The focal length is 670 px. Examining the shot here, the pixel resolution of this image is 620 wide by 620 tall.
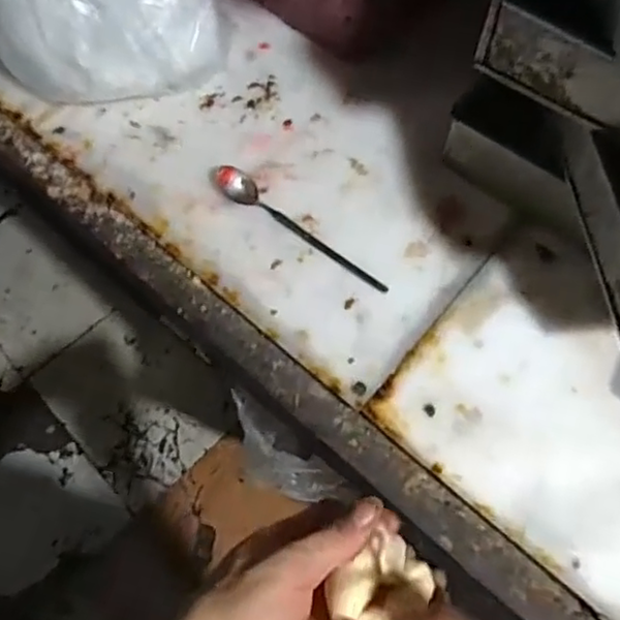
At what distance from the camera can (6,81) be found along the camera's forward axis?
24.65 inches

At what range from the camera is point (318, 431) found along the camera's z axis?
53.8 cm

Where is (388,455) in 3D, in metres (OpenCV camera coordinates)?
(0.058, 0.110, 0.526)

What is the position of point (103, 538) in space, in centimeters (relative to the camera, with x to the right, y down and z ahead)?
(-40.0, 44.0, 130.5)

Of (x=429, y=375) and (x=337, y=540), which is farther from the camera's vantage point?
(x=429, y=375)

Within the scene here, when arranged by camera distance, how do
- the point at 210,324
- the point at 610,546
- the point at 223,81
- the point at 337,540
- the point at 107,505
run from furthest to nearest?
1. the point at 107,505
2. the point at 223,81
3. the point at 210,324
4. the point at 610,546
5. the point at 337,540

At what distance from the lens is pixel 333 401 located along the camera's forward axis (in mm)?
540

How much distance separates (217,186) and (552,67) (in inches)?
11.32

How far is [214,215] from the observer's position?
0.580 meters

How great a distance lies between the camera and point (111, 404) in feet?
4.575

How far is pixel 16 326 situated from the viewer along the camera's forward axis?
1447mm

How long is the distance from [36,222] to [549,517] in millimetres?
1424

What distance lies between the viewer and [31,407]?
4.535 ft

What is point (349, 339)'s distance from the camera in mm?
543

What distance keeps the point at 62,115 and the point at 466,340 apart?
0.433m

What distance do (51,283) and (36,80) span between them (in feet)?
3.206

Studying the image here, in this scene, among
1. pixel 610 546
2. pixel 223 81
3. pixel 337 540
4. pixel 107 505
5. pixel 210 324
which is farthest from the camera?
pixel 107 505

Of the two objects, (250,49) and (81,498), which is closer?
(250,49)

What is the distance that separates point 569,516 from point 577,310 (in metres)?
0.159

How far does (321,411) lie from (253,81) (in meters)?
0.335

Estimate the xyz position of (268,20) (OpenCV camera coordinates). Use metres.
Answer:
(-0.044, -0.304, 0.679)

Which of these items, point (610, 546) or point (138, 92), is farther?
point (138, 92)

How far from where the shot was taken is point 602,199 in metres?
0.469
